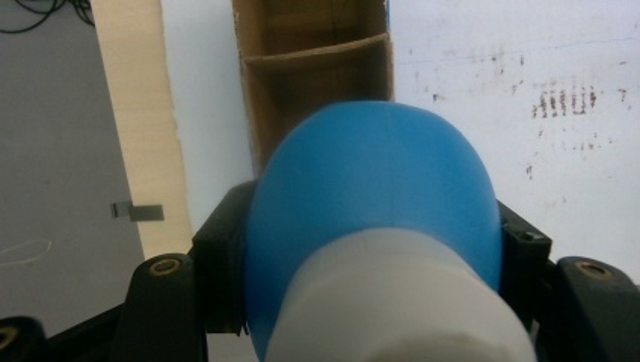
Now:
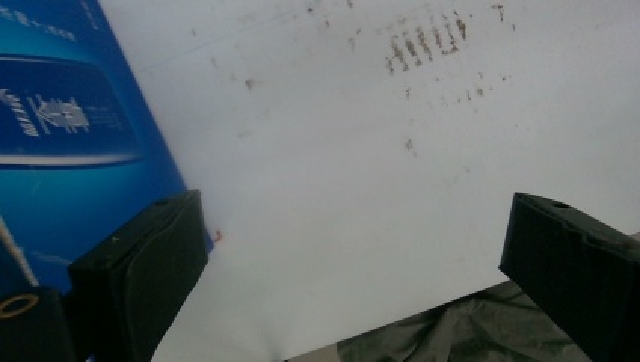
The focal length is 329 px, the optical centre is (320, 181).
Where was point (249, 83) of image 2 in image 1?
[435, 96]
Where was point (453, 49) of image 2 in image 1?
[582, 111]
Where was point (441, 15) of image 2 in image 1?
[581, 87]
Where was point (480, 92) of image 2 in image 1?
[591, 147]
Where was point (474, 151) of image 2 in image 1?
[573, 187]
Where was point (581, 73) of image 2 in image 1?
out of view
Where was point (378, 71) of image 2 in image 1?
[525, 113]
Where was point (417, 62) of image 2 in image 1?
[554, 114]
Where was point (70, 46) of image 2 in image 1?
hidden
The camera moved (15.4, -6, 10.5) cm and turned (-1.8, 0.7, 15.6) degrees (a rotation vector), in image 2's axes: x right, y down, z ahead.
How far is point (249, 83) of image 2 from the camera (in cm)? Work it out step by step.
In image 1: (435, 96)
Lens distortion: small
With the camera's turn undone = (435, 96) rotated by (1.8, -0.7, -15.6) degrees = (403, 58)
Parallax in x = 403 - 249 = 154 px
Pixels from centre = 403 - 320 = 83 px
Depth = (focal length * move right - pixels from centre * move ahead) / parallax = (329 * 15.4 - 83 * 10.5) / 154 = (5066.6 - 871.5) / 154 = 4195.1 / 154 = 27.2 cm
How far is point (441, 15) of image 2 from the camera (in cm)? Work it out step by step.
In image 1: (581, 87)
Lens distortion: small
With the camera's turn undone = (581, 87) rotated by (1.8, -0.7, -15.6) degrees = (542, 10)
Parallax in x = 542 - 441 = 101 px
Pixels from centre = 542 - 320 = 222 px
Depth = (focal length * move right - pixels from centre * move ahead) / parallax = (329 * 15.4 - 222 * 10.5) / 101 = (5066.6 - 2331) / 101 = 2735.6 / 101 = 27.1 cm
